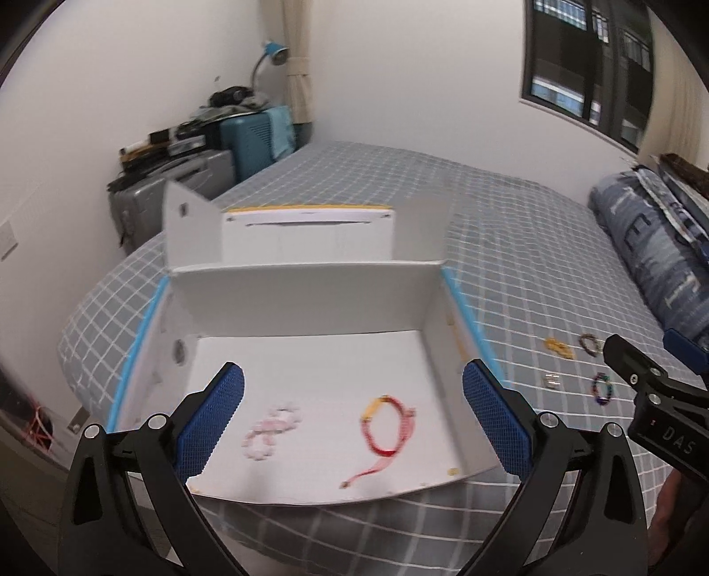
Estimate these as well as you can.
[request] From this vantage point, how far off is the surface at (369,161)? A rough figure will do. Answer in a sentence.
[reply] The range from the camera to the surface at (369,161) is 102 centimeters.
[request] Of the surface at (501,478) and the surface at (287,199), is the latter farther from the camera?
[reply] Yes.
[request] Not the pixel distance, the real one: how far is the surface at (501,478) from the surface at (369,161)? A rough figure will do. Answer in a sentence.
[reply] The distance of the surface at (501,478) from the surface at (369,161) is about 109 centimeters.
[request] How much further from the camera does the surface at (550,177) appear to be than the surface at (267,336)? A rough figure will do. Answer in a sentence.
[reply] The distance from the camera to the surface at (550,177) exceeds that to the surface at (267,336) by 56 centimeters.
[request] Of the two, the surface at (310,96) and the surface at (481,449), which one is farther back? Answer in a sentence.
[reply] For the surface at (310,96) versus the surface at (481,449), the deeper object is the surface at (310,96).
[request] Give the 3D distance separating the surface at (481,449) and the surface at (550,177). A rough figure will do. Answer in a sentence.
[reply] Taking depth into account, the surface at (481,449) and the surface at (550,177) are 125 centimeters apart.
